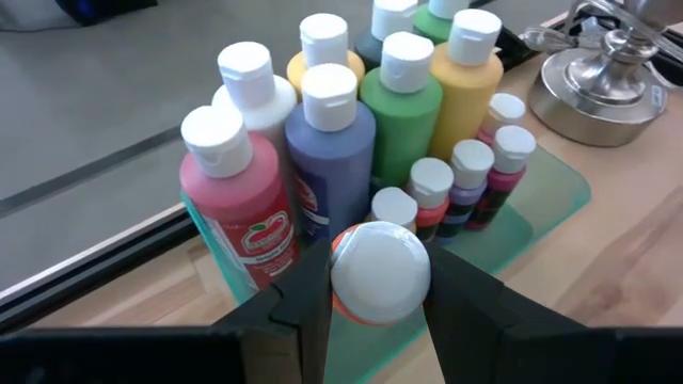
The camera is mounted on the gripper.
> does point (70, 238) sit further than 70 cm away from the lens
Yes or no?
yes
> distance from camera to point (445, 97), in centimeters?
around 22.2 cm
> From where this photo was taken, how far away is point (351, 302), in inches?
around 3.6 in
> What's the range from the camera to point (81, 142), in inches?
around 60.3 in
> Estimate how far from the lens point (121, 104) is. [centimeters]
around 167.4 cm
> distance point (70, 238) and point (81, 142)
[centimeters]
around 50.2 cm
